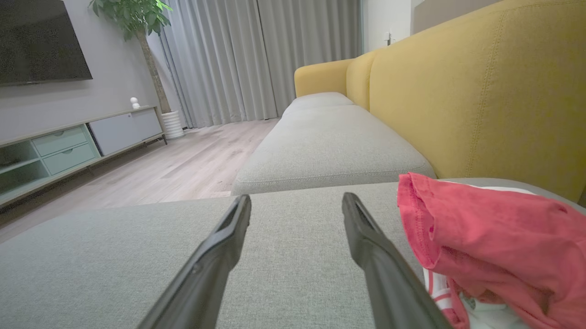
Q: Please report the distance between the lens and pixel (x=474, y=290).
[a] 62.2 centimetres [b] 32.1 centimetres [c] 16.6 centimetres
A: [c]
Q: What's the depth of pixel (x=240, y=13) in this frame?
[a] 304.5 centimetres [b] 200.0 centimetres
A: [a]
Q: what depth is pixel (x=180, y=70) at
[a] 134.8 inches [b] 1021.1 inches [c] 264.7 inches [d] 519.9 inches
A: [a]
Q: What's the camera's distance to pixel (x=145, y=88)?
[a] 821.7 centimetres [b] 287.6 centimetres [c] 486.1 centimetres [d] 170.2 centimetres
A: [b]
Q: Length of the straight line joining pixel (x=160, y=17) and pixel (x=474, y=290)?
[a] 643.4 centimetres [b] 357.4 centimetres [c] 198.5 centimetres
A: [b]
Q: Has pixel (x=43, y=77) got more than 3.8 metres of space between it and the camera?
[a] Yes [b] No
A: [b]
